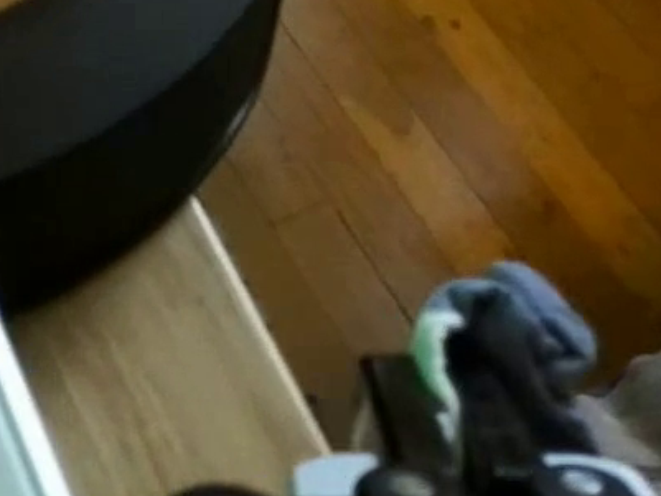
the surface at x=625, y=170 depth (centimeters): 118
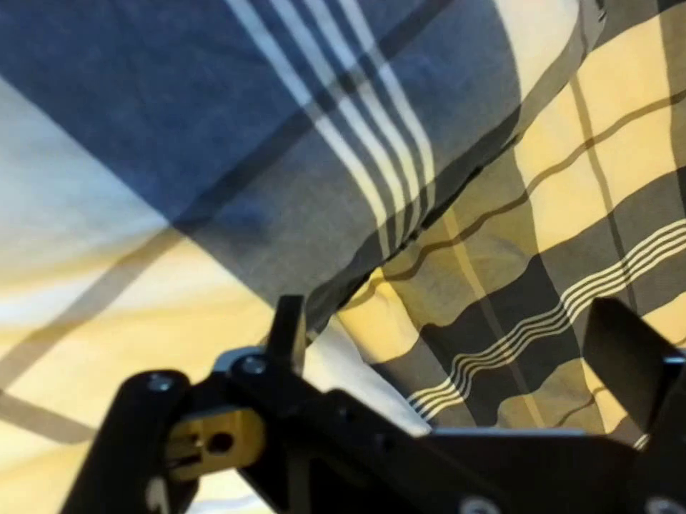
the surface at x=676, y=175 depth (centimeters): 50
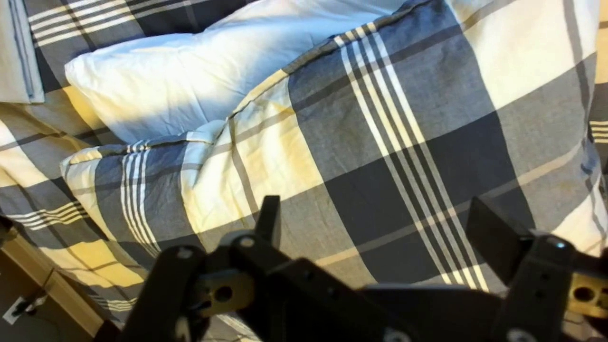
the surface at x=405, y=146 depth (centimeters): 30
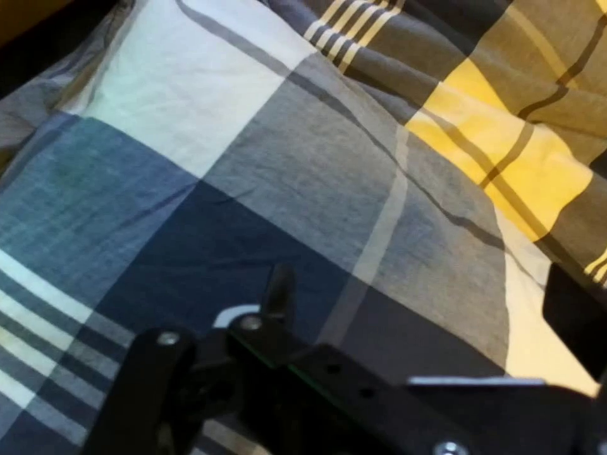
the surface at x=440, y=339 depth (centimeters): 19
